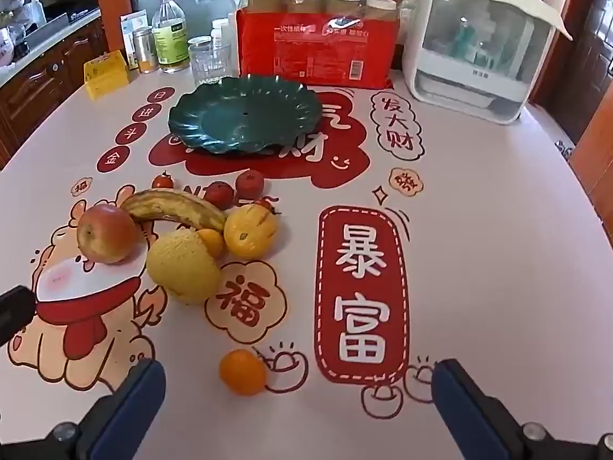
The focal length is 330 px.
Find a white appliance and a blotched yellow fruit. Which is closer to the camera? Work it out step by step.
White appliance: at (478, 35), depth ~ 41.2 cm
Blotched yellow fruit: at (250, 227), depth ~ 30.5 cm
Compare the depths: 30.5 < 41.2
Closer: blotched yellow fruit
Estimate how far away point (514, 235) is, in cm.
37.9
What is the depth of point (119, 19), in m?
0.542
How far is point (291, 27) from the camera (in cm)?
44.7
